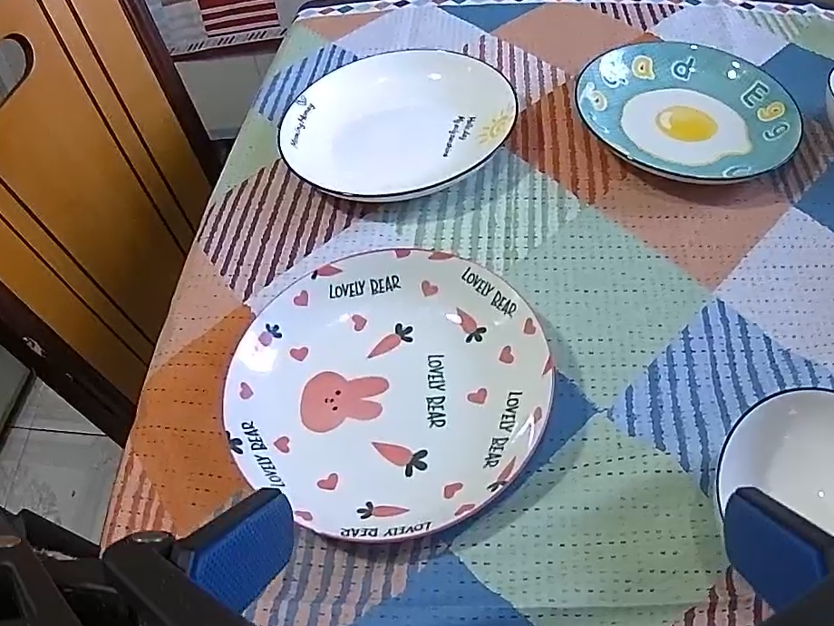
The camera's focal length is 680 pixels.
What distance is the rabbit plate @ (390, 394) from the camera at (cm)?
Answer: 41.1cm
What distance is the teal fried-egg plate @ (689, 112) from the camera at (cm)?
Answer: 55.9cm
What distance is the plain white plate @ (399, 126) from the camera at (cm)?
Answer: 56.2cm
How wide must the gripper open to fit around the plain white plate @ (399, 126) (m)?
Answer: 0.199m
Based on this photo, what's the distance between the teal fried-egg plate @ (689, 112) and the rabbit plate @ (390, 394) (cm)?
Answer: 36.1cm
